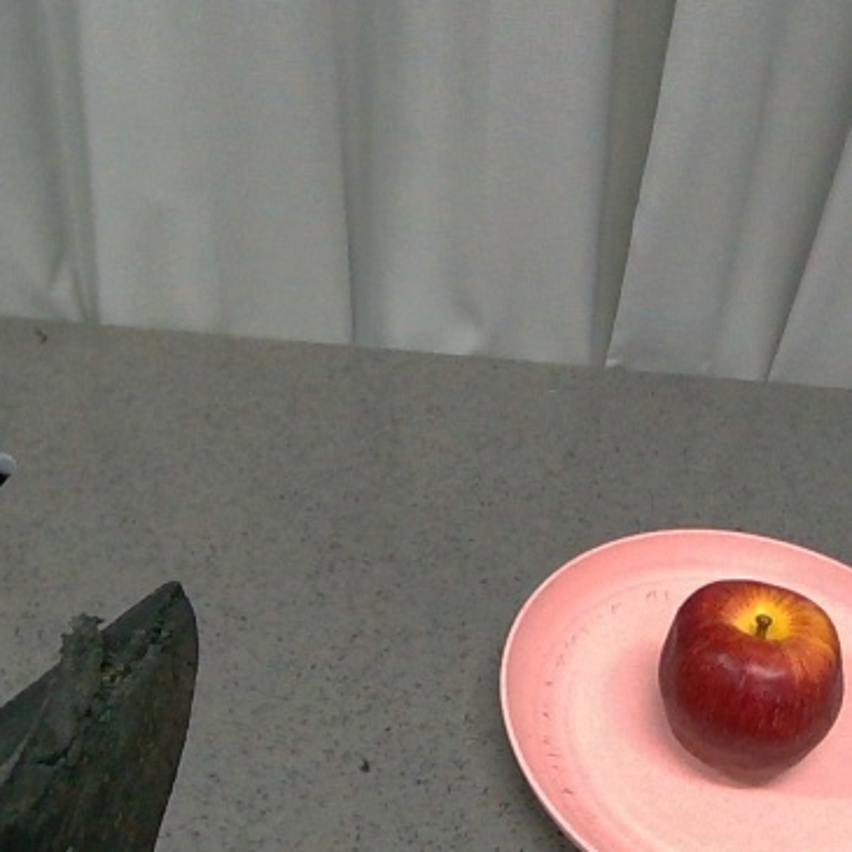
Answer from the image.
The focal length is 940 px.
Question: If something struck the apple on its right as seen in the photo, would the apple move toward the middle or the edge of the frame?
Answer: The middle.

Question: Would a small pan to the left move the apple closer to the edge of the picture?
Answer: Yes.

